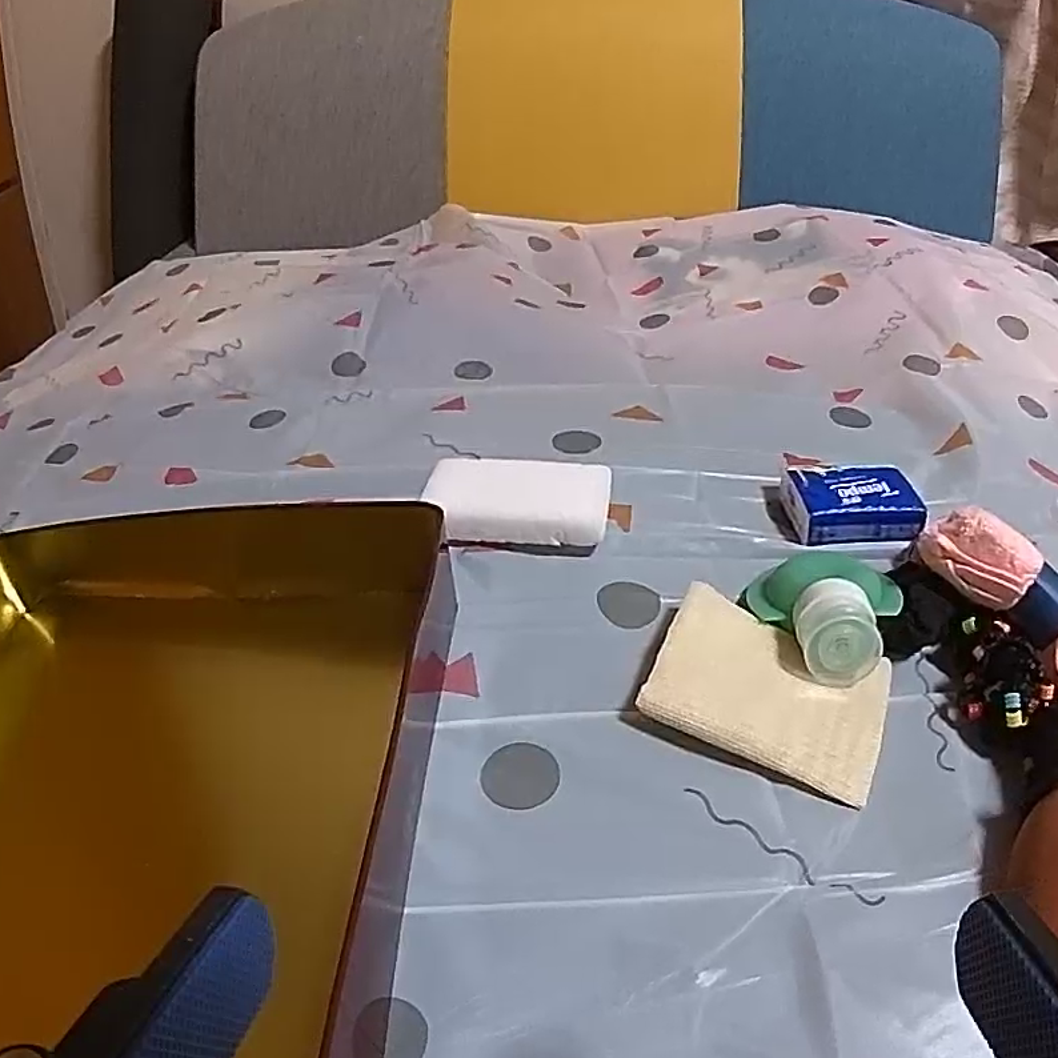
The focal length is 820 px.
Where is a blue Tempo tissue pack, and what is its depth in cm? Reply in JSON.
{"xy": [837, 507], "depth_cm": 43.2}
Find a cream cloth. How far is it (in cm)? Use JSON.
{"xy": [726, 680], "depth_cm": 34.5}
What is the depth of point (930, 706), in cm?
35.7
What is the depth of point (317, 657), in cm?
36.4
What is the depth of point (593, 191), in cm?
94.1
